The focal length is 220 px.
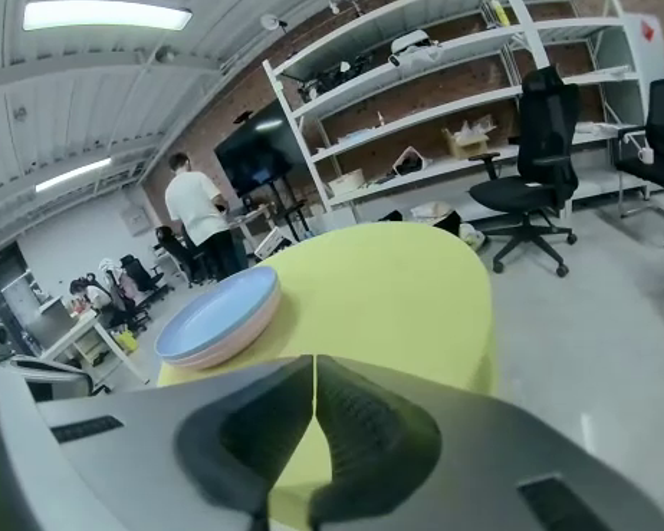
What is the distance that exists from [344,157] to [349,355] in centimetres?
239.6

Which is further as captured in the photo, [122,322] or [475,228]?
[122,322]

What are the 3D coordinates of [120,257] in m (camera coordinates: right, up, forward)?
(-4.641, 0.103, 3.545)

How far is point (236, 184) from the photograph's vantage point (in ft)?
7.92

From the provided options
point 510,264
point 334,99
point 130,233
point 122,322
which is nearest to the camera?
point 510,264

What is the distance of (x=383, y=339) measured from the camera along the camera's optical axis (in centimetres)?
23.6

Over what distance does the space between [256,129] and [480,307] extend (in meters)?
2.42

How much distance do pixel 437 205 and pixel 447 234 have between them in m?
1.55

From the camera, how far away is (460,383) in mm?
160

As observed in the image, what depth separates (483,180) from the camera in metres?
1.81

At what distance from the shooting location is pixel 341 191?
6.219 feet

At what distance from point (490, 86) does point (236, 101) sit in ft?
9.48

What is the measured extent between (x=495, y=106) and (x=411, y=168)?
3.639 feet

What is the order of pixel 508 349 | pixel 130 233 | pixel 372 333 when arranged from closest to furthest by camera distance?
pixel 372 333 < pixel 508 349 < pixel 130 233

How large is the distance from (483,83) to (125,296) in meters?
5.00

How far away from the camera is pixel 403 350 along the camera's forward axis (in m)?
0.21

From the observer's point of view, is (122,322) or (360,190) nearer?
(360,190)

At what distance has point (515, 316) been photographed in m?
0.90

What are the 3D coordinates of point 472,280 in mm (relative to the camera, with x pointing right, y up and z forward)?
(181, -21, 256)

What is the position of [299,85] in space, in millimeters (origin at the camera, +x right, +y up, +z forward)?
(-328, 1951, 1892)

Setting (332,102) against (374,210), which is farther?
(374,210)

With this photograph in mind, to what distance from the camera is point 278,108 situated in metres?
1.72

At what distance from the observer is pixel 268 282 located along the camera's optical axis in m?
0.39
